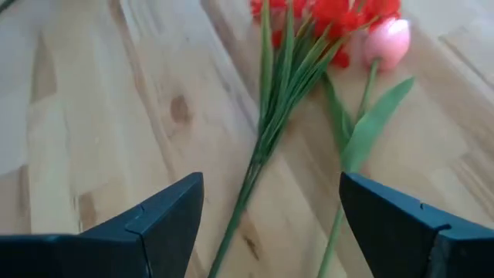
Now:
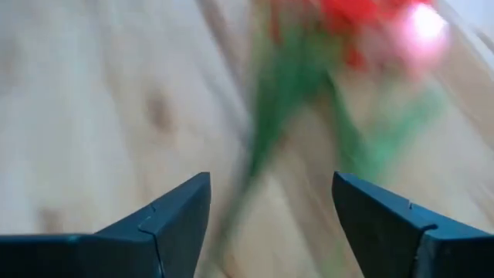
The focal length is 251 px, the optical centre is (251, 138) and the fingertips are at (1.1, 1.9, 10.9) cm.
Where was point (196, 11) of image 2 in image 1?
[205, 23]
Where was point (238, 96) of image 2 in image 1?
[247, 93]
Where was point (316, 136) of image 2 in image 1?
[317, 122]
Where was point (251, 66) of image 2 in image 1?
[256, 67]
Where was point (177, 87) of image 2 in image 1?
[193, 87]
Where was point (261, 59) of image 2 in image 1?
[264, 61]
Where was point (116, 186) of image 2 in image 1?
[144, 171]
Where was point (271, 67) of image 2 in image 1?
[273, 67]
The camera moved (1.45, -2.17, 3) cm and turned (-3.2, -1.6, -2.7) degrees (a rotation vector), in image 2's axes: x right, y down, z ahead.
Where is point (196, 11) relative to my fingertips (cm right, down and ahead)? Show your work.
Match in image 1: (205, 23)
Lens distortion: small
Corrected for the turn = (205, 23) rotated by (3.2, 1.6, 2.7) degrees = (217, 4)
Parallax in x = 217 - 196 = 21 px
Pixels from centre = 217 - 251 = -34 px
Depth = (focal length × move right - pixels from centre × move ahead) / parallax = (251 × 1.45 - (-34) × 3) / 21 = (363.95 - (-102)) / 21 = 465.95 / 21 = 22.2 cm
Right of the camera = (x - centre x) × depth / focal length = (196 - 251) × 22.2 / 251 = -4.9 cm
Down from the camera = (y - centre y) × depth / focal length = (11 - 138) × 22.2 / 251 = -11.2 cm
Offset = (right, down, depth) - fingertips = (-4.9, -11.2, 22.2) - (1.1, 1.9, 10.9) = (-6.0, -13.1, 11.3) cm
Between the fingers? no
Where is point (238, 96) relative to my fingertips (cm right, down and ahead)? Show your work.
Match in image 1: (247, 93)
Lens distortion: small
Corrected for the turn = (247, 93) rotated by (3.2, 1.6, 2.7) degrees = (256, 78)
Parallax in x = 256 - 238 = 18 px
Pixels from centre = 256 - 251 = 5 px
Depth = (focal length × move right - pixels from centre × move ahead) / parallax = (251 × 1.45 - 5 × 3) / 18 = (363.95 - 15) / 18 = 348.95 / 18 = 19.4 cm
Right of the camera = (x - centre x) × depth / focal length = (238 - 251) × 19.4 / 251 = -1.0 cm
Down from the camera = (y - centre y) × depth / focal length = (96 - 138) × 19.4 / 251 = -3.2 cm
Offset = (right, down, depth) - fingertips = (-1.0, -3.2, 19.4) - (1.1, 1.9, 10.9) = (-2.1, -5.1, 8.5) cm
Between the fingers? no
